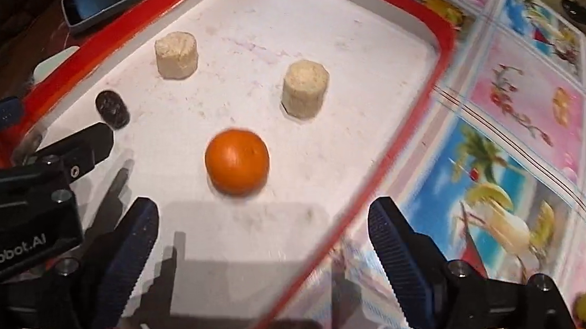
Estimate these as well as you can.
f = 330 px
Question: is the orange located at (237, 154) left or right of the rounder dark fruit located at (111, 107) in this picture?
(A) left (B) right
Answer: B

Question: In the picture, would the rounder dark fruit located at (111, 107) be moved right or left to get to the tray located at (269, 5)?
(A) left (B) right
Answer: B

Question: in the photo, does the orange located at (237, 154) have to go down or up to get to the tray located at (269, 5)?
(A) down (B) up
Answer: B

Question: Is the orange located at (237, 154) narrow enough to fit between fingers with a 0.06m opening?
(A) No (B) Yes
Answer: B

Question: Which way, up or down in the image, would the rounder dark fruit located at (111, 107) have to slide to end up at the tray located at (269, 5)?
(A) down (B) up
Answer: B

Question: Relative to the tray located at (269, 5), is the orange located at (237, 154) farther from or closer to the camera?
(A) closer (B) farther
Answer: A

